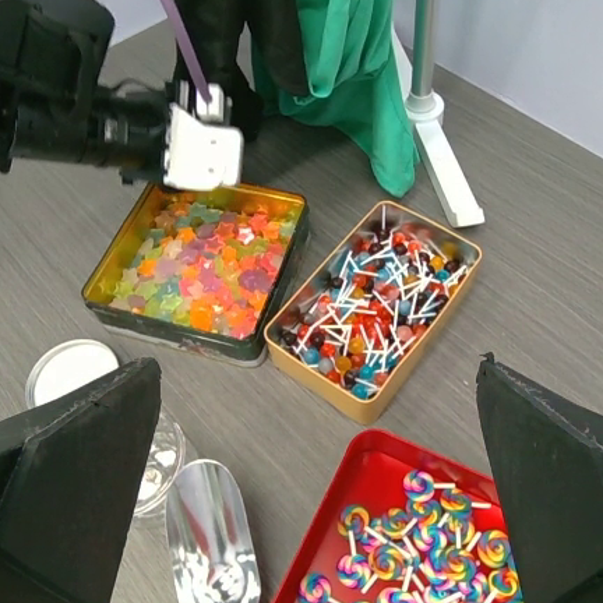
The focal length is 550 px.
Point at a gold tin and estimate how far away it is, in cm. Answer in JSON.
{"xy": [366, 412], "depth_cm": 44.5}
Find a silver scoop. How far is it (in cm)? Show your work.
Location: (207, 528)
Edge pixels: (172, 560), (252, 544)
Apparent size = sqrt((252 - 172)^2 + (560 - 544)^2) = 82 px
True size ≈ 5.5 cm
Distance from the camera = focal length * true size / apparent size = 550 * 5.5 / 82 = 36.9 cm
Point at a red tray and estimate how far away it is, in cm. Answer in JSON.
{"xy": [377, 458], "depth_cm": 44.5}
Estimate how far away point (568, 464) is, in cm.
9.2
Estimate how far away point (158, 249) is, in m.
0.563
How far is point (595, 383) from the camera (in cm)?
48.0
